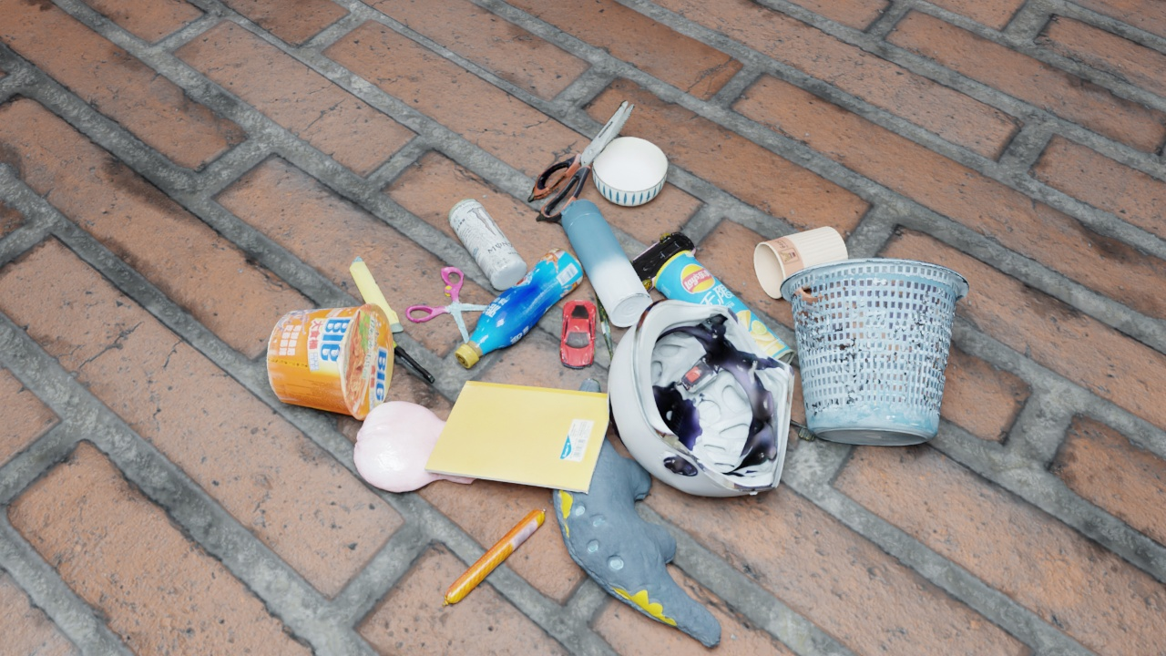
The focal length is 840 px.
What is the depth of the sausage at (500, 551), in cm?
99.0
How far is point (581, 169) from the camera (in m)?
1.267
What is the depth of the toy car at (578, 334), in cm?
116.0
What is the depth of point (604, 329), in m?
1.170
